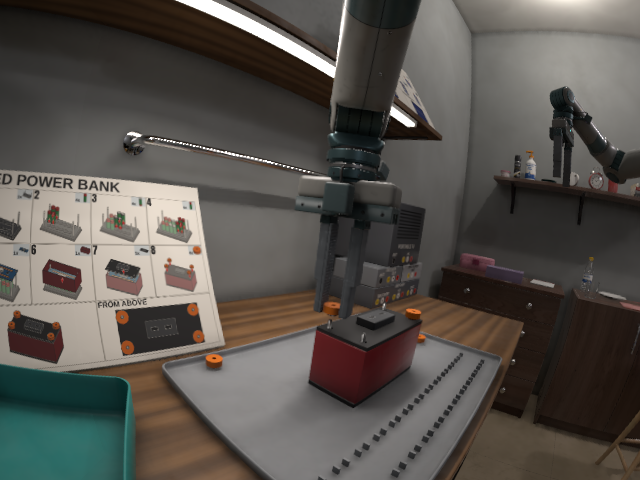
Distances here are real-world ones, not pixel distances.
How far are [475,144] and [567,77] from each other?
888 mm

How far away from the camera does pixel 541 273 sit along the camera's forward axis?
1715 millimetres

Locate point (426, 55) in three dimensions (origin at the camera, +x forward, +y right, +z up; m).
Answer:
(1.380, 0.546, 0.945)

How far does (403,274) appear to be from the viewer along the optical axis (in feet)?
3.214

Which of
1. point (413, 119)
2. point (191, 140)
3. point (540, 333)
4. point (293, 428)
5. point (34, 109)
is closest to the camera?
point (293, 428)

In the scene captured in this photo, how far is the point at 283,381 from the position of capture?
0.430m

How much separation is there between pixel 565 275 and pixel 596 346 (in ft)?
1.886

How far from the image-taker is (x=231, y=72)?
65.3cm

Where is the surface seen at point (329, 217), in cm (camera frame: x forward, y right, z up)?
(40.5, 1.2, 2.9)

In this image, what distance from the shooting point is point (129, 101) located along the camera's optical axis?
49.8cm

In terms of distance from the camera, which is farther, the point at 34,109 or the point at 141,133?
the point at 141,133

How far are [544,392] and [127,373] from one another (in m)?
2.031

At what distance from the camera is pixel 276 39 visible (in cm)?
46.5

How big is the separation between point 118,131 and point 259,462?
58.6 cm

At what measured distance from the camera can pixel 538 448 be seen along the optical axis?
111.6cm

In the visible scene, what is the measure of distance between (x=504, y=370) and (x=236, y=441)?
51.4 cm

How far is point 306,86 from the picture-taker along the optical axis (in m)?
0.744

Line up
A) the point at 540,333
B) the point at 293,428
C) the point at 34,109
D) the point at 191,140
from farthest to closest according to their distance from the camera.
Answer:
the point at 540,333 > the point at 191,140 > the point at 34,109 > the point at 293,428

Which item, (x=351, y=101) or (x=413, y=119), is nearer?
(x=351, y=101)

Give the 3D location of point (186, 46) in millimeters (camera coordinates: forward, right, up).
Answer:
(537, -278, 403)

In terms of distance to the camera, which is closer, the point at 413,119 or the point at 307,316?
the point at 307,316

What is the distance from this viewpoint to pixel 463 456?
28.9 centimetres

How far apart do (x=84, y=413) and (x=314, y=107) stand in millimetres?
888
